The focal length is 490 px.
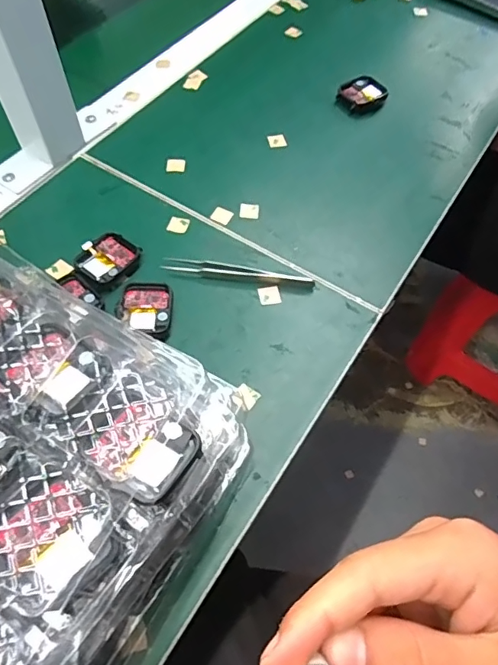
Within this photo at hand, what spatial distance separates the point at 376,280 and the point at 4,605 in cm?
31.1

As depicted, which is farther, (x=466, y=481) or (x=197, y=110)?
(x=466, y=481)

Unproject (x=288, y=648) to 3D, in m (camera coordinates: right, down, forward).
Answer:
(0.013, 0.104, 0.158)

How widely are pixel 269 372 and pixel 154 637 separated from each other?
16.8 centimetres

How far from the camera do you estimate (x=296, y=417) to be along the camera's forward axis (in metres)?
0.318

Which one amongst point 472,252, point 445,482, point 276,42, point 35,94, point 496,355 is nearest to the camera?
point 35,94

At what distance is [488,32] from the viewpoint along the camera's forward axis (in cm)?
57.3

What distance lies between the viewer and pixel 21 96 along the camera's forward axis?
379 mm

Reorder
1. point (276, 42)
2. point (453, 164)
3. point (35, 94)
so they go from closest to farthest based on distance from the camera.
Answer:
point (35, 94)
point (453, 164)
point (276, 42)

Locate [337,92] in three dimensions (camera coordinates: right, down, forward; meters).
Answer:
(0.088, -0.238, 0.493)

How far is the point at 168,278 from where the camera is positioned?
0.364 meters

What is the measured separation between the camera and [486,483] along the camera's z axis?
102.4 centimetres

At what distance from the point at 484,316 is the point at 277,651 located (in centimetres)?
93.5

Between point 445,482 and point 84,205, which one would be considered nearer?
point 84,205

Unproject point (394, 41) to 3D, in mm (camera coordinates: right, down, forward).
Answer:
(162, -323, 552)

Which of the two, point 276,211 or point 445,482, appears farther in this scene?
point 445,482

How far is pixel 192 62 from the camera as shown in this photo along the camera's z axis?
517mm

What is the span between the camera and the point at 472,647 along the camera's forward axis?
0.157 meters

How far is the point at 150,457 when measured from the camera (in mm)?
207

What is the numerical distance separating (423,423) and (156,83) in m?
0.890

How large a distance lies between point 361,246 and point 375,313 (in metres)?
0.071

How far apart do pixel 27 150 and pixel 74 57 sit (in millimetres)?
936

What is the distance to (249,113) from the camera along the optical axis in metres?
0.481
